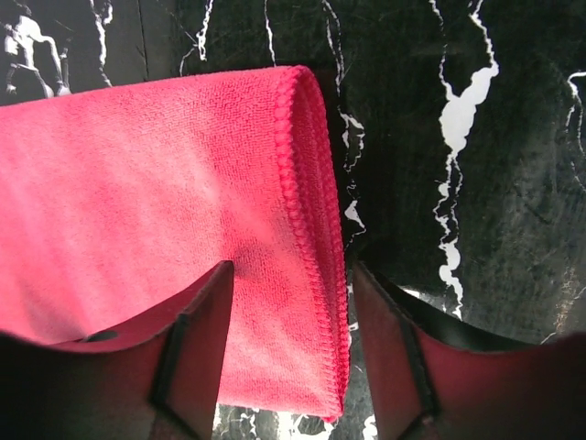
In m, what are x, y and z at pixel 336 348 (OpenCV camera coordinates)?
(0.016, 0.051, 0.147)

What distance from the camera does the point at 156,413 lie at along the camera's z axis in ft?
0.227

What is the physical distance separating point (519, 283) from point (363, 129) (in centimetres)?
8.3

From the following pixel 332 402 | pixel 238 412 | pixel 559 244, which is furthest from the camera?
pixel 238 412

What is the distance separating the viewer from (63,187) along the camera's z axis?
0.163m

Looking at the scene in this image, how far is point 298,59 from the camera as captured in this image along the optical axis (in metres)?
0.131

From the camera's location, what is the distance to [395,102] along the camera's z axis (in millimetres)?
126

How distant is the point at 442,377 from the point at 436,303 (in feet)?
0.306

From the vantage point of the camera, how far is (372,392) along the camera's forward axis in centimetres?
11.8

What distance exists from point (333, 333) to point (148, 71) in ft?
0.438

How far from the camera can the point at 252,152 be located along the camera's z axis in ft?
0.396

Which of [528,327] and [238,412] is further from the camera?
[238,412]

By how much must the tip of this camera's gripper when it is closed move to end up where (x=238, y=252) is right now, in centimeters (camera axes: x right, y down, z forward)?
(-2.2, -0.8, -0.4)

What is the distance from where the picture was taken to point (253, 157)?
121 millimetres

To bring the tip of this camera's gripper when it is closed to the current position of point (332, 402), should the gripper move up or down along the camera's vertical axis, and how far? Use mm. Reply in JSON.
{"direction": "down", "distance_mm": 58}

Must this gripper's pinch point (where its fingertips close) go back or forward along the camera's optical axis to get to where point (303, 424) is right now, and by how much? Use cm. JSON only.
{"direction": "forward", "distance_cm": 4.6}

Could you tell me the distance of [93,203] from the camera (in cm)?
16.1

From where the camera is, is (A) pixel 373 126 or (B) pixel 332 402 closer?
(A) pixel 373 126

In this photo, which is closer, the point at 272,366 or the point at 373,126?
the point at 373,126

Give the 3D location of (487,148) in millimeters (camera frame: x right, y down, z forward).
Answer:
(65, -26, 122)

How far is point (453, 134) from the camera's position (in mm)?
123

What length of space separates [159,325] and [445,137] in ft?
0.354

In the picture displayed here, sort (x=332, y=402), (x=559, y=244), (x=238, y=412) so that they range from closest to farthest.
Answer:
(x=559, y=244), (x=332, y=402), (x=238, y=412)

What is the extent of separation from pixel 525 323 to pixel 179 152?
0.484 feet

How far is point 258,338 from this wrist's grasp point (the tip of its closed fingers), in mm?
36

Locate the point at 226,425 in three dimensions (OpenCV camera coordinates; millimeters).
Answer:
(-42, 122, 216)

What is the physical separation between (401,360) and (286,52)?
110mm
